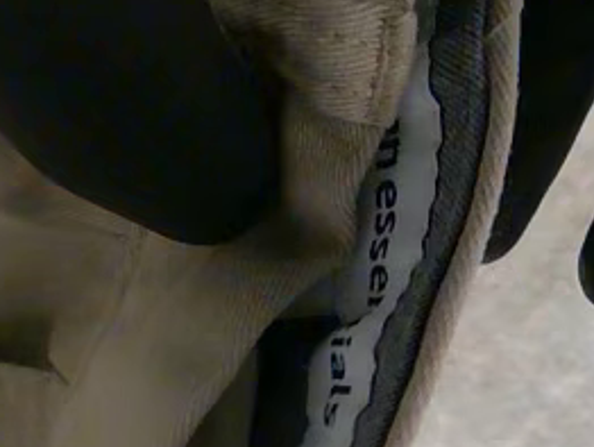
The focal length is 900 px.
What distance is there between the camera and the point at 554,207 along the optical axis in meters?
0.723

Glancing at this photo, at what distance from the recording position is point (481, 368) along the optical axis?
28.69 inches

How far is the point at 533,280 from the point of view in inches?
28.40

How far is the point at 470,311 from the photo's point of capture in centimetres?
74.2

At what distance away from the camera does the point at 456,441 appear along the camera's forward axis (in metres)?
0.729

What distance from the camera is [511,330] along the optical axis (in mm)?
723

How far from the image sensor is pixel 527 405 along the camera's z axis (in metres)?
0.707
